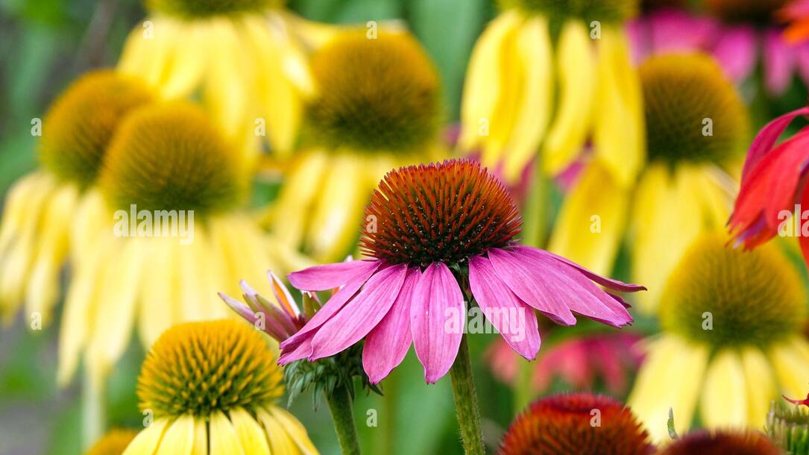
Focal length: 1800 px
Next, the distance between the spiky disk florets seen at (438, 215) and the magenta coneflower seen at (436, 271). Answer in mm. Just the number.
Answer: 14
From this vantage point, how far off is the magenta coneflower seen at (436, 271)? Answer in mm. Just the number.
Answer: 420
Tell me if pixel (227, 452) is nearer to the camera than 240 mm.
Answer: no
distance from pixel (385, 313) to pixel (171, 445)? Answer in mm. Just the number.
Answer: 90
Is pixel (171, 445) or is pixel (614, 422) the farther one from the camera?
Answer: pixel (171, 445)
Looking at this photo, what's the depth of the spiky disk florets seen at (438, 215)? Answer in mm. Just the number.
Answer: 425
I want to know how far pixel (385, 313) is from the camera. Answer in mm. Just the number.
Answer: 405
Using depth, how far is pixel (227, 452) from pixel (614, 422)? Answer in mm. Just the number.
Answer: 122
